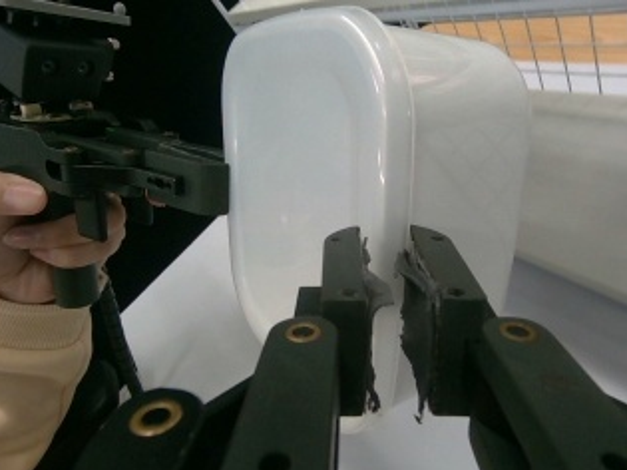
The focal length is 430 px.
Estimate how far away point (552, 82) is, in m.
0.380
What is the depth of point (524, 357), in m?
0.064
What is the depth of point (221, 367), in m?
0.397
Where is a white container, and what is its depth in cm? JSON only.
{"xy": [375, 112], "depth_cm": 10.3}
